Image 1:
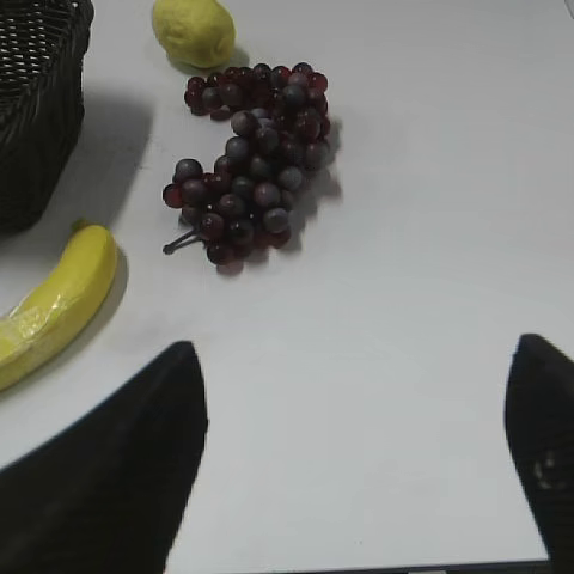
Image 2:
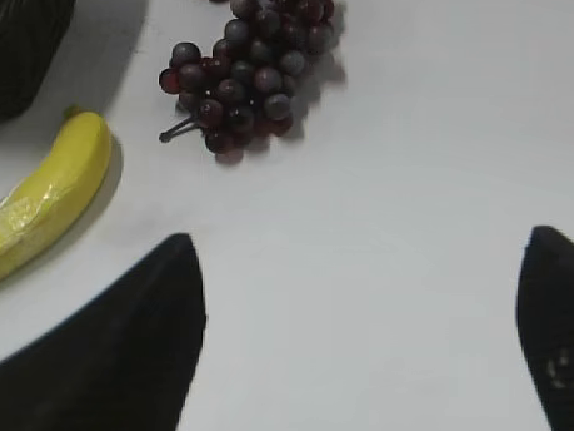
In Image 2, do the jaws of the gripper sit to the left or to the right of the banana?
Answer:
Right.
